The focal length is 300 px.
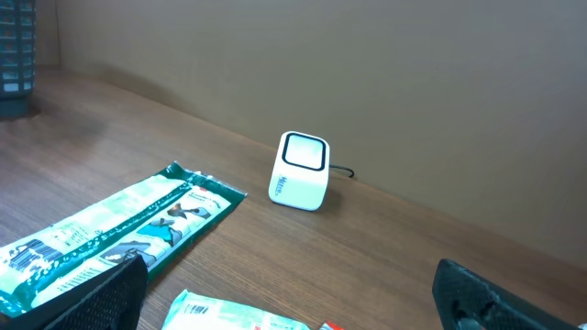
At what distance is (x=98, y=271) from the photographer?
26.9 cm

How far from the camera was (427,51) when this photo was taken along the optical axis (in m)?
0.516

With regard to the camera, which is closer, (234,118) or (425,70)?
(425,70)

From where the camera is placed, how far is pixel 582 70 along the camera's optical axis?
44.6cm

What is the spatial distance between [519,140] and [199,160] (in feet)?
1.856

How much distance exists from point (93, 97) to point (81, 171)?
365mm

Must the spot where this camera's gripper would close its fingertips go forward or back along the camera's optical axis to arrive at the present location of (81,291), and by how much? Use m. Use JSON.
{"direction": "back", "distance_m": 0.026}

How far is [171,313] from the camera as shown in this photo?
0.845ft

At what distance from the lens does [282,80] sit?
63.5 centimetres

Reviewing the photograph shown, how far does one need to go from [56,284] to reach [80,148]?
1.026 ft

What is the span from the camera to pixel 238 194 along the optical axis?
1.543ft

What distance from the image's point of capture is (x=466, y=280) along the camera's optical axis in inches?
3.09

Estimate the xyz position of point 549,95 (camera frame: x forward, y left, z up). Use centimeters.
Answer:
(47.1, -41.5, 11.0)

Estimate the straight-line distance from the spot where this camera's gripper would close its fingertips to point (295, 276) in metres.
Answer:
0.274

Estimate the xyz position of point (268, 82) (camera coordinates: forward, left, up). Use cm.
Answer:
(64.9, 4.8, 18.0)

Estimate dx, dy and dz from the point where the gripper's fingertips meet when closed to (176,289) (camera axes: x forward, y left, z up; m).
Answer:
(0.202, 0.114, -0.091)

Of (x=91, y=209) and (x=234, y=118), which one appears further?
(x=234, y=118)

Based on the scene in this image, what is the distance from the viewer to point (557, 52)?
451 mm

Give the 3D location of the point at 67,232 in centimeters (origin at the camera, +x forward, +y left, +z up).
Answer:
(30.1, 22.8, -7.0)

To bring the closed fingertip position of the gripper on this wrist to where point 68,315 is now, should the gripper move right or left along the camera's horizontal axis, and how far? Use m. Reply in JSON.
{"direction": "left", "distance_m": 0.047}

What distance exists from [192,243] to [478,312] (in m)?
0.335

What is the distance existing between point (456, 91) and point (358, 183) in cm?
24.9

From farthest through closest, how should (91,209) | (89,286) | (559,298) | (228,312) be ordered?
(559,298) > (91,209) > (228,312) > (89,286)

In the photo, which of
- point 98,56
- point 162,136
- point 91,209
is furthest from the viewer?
point 98,56

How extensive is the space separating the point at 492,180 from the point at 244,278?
1.589ft

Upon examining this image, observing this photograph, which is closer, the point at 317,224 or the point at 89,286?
the point at 89,286

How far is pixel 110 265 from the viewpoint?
278 mm
